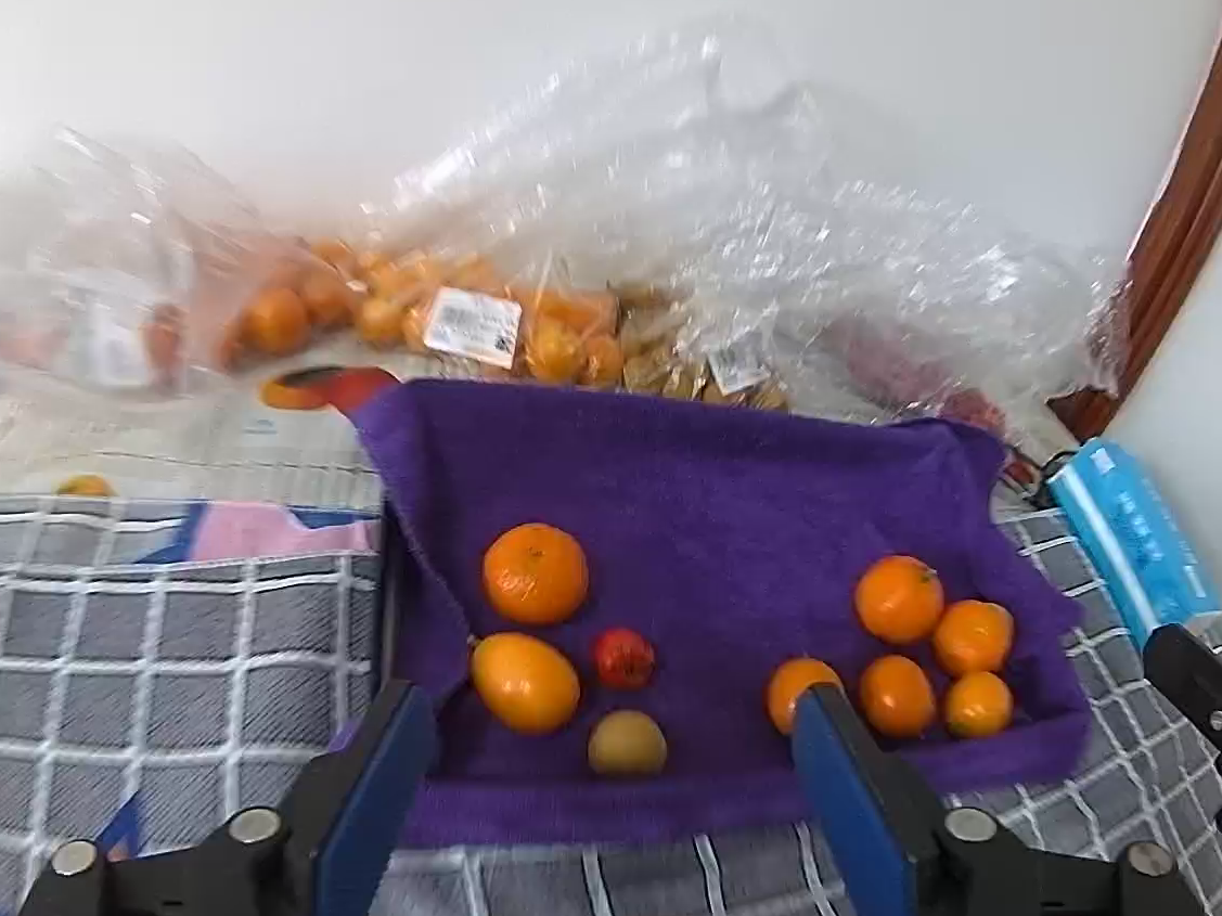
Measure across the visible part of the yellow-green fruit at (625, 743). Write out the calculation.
Real size ≈ 2.7 cm
Endpoints: (588, 745), (666, 741)
Size in pixels = √((666 - 588)² + (745 - 741)²) = 78 px
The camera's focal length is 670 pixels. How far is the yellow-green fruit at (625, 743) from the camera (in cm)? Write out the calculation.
Distance = focal length × real size / size in pixels = 670 × 2.7 / 78 = 23.2 cm
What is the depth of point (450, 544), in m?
0.279
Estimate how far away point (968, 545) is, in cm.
34.8
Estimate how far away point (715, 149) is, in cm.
36.4
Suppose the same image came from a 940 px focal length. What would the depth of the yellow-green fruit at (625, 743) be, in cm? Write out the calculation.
Distance = focal length × real size / size in pixels = 940 × 2.7 / 78 = 32.5 cm
